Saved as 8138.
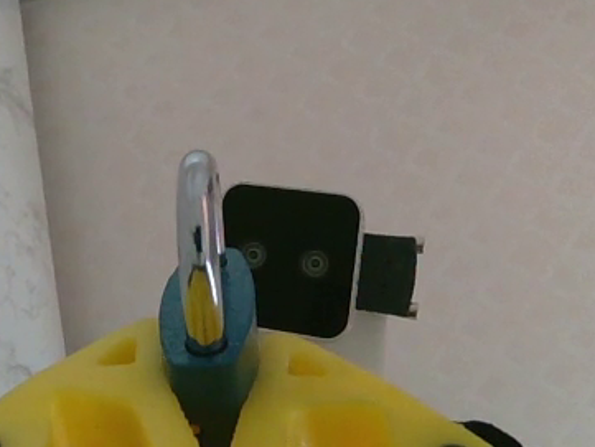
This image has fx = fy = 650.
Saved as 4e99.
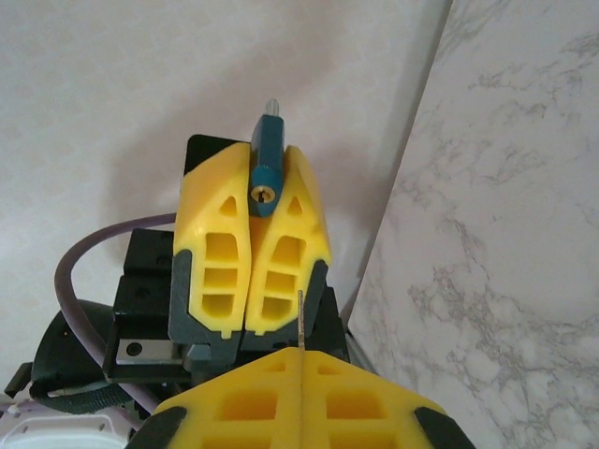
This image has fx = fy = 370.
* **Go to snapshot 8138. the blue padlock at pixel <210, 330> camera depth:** 7.1 cm
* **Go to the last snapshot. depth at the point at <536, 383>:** 24.8 cm
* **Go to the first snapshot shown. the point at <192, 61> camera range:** 80.6 cm
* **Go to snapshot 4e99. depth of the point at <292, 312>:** 13.1 cm
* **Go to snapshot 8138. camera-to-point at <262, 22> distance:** 81.7 cm
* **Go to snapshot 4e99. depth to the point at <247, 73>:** 62.2 cm
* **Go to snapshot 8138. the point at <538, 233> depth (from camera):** 79.0 cm
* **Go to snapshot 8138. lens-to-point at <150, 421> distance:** 6.9 cm
